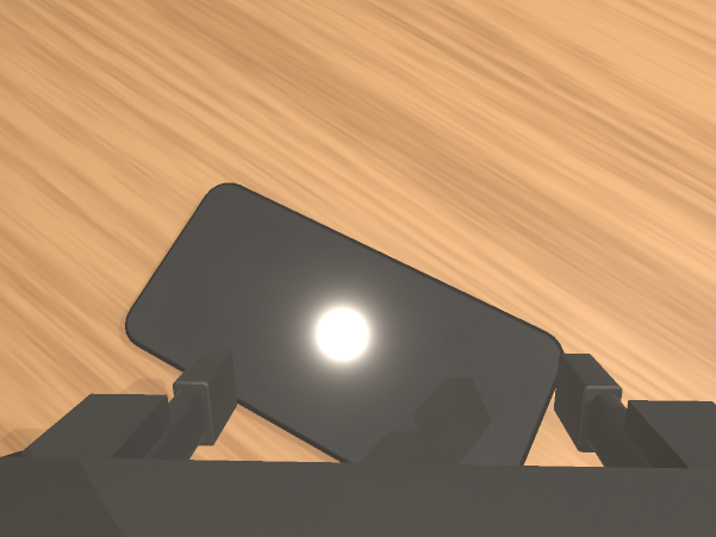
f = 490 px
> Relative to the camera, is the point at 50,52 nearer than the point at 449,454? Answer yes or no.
No
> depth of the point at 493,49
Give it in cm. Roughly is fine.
Around 21 cm.
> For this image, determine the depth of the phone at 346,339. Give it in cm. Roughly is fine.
It's 17 cm away.
